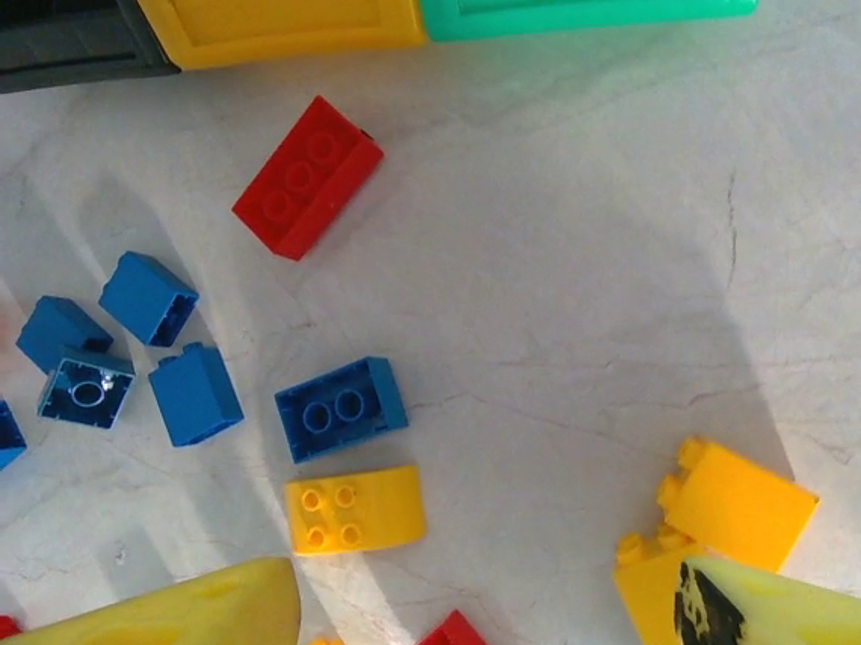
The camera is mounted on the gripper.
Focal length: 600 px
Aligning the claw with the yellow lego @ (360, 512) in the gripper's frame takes 5cm left and 9cm down.
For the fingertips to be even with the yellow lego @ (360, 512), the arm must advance 13cm.
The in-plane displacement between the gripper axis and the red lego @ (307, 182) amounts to 8cm left and 3cm up.
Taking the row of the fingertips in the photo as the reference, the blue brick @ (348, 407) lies above it.
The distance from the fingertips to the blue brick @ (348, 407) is 17cm.
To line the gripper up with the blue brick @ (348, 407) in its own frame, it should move 6cm left and 5cm down.
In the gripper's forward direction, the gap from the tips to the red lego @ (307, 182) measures 20cm.
